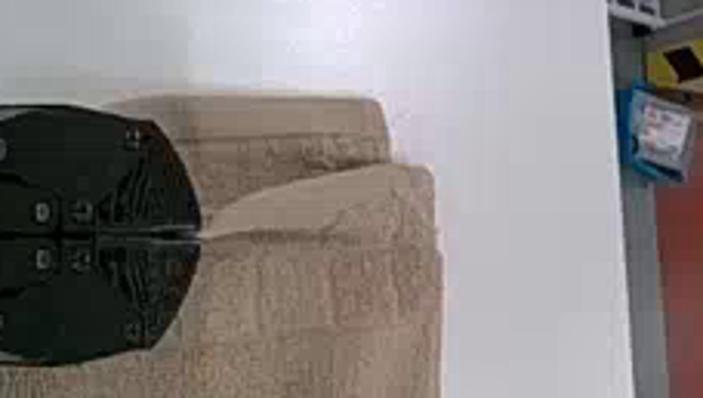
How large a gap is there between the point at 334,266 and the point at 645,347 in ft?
6.27

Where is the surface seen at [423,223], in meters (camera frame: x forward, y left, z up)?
(0.307, -0.034, -0.012)

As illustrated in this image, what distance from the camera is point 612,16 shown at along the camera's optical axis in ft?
6.22

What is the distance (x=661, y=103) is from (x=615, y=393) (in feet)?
5.38

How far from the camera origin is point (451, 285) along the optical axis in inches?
12.47

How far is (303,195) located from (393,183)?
0.04 meters

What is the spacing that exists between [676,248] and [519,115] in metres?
1.99

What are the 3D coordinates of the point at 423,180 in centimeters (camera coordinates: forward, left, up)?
(31.0, -3.4, 0.8)

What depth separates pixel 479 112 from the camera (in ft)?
1.11

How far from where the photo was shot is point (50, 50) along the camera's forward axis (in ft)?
0.74

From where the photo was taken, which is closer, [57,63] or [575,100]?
[57,63]

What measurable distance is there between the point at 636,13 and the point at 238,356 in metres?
1.87

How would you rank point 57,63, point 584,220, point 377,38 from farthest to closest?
1. point 584,220
2. point 377,38
3. point 57,63

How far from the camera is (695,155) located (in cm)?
221.3

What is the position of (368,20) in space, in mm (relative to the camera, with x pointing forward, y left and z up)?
(303, -9, 79)

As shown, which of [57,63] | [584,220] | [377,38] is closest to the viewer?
[57,63]

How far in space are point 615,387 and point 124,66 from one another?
0.32m

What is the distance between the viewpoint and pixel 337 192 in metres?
0.28

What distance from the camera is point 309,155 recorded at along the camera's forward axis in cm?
27.7

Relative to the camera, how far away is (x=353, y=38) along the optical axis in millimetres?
297

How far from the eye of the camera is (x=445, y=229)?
0.32 metres

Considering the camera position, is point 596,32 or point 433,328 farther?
point 596,32

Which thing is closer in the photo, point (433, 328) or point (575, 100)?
point (433, 328)
